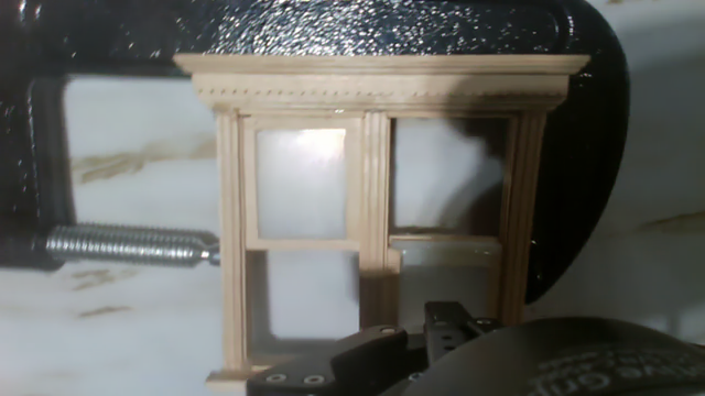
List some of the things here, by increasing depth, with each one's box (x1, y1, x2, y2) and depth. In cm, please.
- wooden miniature window frame: [175, 55, 589, 389]; 20.5 cm
- wooden miniature window frame: [242, 113, 361, 252]; 21.8 cm

